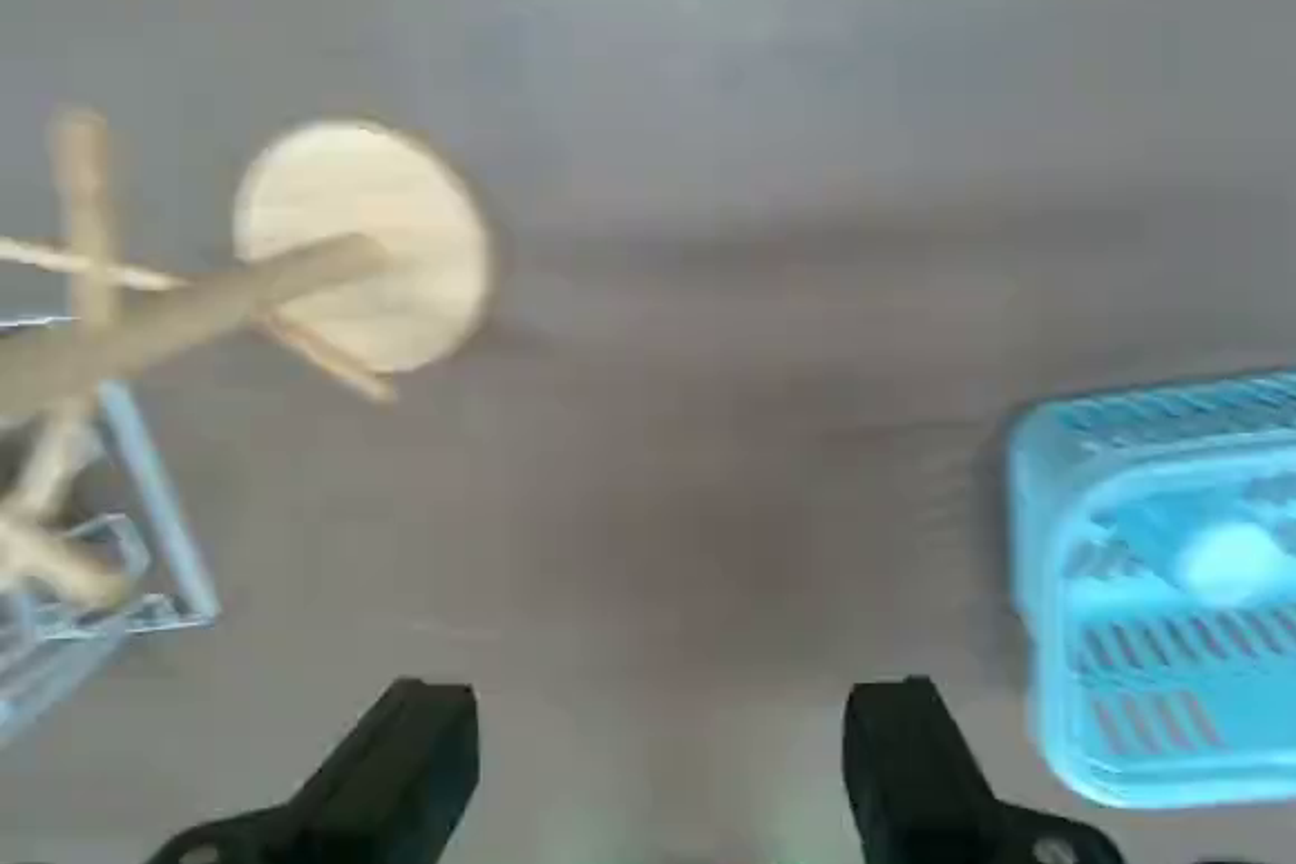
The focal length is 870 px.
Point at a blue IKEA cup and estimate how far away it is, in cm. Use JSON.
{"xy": [1216, 559], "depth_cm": 46.8}
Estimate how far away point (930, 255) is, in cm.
50.4
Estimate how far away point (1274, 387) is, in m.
0.498
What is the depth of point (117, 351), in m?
0.306
